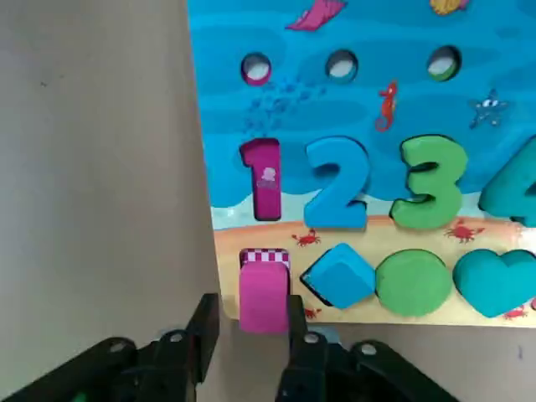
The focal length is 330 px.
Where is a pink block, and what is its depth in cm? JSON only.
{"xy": [263, 280], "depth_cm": 14.9}
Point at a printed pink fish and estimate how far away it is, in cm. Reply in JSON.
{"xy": [311, 18], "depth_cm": 11.7}
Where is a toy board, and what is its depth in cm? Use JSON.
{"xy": [369, 126], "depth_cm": 13.0}
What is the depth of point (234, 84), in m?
0.13
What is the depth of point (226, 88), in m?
0.13
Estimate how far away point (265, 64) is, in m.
0.12
